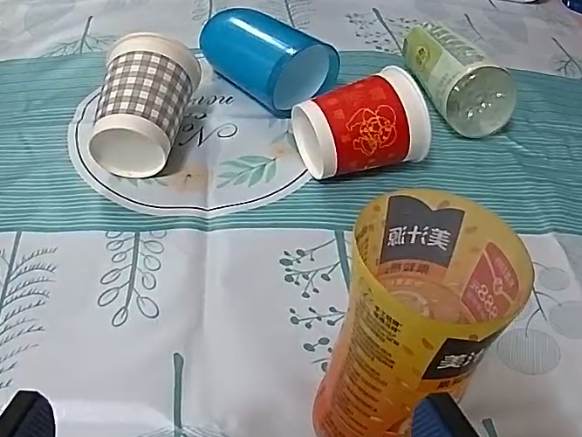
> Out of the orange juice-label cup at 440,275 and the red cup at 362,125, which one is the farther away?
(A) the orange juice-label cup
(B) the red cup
B
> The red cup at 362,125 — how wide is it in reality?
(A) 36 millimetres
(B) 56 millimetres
B
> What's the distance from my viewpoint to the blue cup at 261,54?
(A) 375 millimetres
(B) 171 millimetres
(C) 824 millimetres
A
